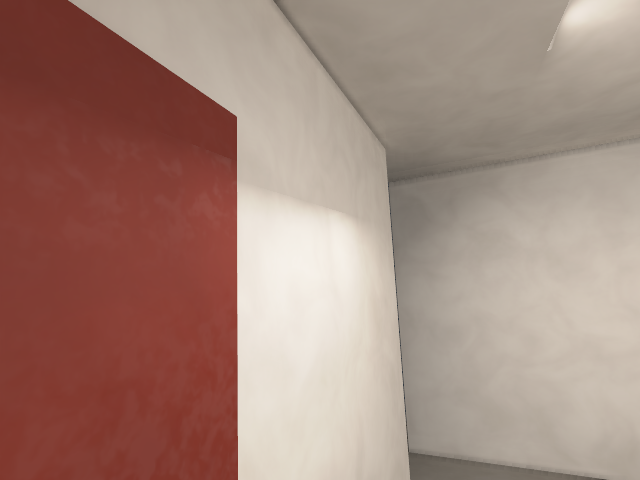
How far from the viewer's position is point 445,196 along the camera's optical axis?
11.448 ft

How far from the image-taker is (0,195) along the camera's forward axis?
0.511m

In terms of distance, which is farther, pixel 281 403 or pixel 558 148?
pixel 558 148

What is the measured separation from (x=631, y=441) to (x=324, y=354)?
9.081 feet

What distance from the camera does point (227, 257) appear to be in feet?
3.083

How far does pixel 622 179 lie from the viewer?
290.8 cm

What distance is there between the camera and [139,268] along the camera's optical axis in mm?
701

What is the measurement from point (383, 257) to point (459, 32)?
1.386m

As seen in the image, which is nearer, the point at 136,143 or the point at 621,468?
the point at 136,143

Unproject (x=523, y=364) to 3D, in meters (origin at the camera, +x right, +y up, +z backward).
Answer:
(1.712, -1.047, -3.032)

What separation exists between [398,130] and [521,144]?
1.127 m

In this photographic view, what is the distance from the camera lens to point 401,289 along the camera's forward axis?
3.553 metres

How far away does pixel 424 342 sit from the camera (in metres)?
3.395

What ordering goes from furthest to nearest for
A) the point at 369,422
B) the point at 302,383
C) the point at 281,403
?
the point at 369,422
the point at 302,383
the point at 281,403

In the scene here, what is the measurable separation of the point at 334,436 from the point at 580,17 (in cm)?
211.2

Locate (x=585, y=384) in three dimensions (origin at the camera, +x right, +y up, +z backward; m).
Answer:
(2.089, -1.137, -2.836)

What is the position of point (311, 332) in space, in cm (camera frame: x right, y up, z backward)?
(-3.4, -36.5, -142.3)

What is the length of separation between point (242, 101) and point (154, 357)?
822 mm

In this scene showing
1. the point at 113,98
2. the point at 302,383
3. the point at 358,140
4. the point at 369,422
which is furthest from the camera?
the point at 358,140

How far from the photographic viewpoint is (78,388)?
57.7 centimetres

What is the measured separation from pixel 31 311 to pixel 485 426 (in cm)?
349.1

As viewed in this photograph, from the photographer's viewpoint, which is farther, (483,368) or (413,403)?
(413,403)

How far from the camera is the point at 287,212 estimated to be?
135.4 centimetres
